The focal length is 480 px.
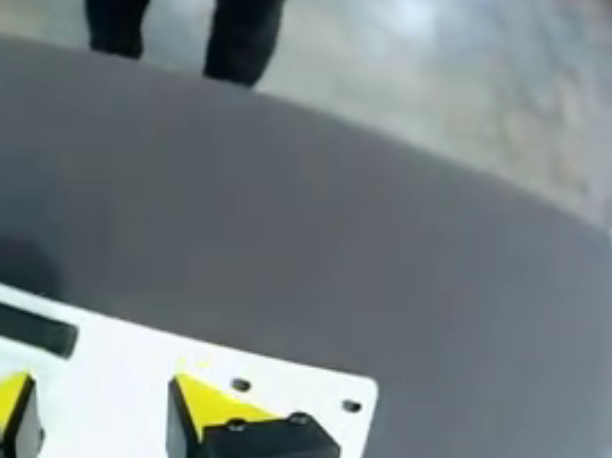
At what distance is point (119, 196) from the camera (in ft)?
0.933

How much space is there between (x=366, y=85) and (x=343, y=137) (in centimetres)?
92.6

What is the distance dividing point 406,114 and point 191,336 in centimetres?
108.8

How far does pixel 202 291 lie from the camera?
29.1 centimetres

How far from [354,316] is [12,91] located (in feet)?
0.923

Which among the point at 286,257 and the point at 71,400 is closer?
the point at 71,400

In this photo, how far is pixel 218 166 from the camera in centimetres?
31.5

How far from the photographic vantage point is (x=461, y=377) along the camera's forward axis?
13.74 inches

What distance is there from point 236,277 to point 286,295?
3.5cm

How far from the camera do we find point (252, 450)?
0.081 m

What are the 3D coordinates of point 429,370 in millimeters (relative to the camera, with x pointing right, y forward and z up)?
(98, 340, -101)

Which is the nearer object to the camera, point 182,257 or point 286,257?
point 182,257

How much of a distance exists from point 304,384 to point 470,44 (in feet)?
4.776

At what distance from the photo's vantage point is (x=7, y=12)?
936 mm

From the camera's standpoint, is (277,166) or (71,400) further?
(277,166)

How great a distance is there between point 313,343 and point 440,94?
1177 mm

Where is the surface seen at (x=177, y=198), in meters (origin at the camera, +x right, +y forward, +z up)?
(-0.082, 0.299, 0.020)

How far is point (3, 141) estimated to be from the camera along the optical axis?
26.2 centimetres

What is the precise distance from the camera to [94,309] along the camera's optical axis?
0.263m

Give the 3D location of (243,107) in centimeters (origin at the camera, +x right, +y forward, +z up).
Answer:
(-4.2, 33.4, 8.6)

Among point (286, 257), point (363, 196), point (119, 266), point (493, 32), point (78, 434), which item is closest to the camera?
point (78, 434)

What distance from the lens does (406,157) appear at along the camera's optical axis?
1.230 ft

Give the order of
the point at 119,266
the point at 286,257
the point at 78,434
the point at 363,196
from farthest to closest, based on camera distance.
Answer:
the point at 363,196 → the point at 286,257 → the point at 119,266 → the point at 78,434
